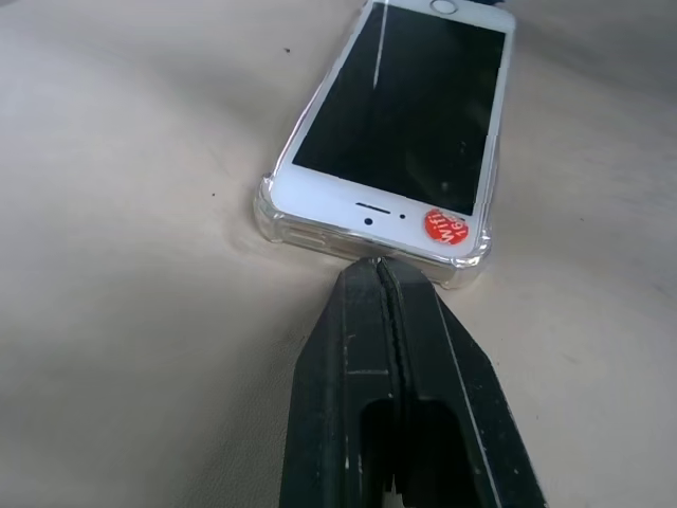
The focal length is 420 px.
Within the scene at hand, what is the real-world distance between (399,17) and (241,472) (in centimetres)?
15.7

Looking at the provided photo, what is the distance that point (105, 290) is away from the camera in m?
0.098

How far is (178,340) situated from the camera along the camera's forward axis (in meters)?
0.093

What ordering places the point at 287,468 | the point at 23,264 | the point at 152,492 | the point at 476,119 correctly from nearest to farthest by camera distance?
the point at 287,468
the point at 152,492
the point at 23,264
the point at 476,119

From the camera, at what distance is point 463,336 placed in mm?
66

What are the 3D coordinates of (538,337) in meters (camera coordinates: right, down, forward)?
(0.049, 0.020, 0.103)

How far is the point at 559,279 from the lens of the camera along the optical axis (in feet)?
0.368

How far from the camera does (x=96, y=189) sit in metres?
0.113

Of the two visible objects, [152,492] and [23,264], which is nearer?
[152,492]

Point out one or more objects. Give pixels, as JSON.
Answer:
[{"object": "clear plastic phone case", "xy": [269, 217]}, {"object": "white smartphone", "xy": [397, 122]}]

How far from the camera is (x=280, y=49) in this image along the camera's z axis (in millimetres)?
151

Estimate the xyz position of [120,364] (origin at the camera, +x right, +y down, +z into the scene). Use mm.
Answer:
(-48, 24, 90)

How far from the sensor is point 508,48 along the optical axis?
0.152 metres

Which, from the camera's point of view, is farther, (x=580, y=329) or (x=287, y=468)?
(x=580, y=329)

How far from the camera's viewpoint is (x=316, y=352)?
6.5 cm

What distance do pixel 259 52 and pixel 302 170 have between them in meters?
0.066

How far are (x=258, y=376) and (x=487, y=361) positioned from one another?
49mm

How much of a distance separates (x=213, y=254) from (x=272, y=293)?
1.9 cm
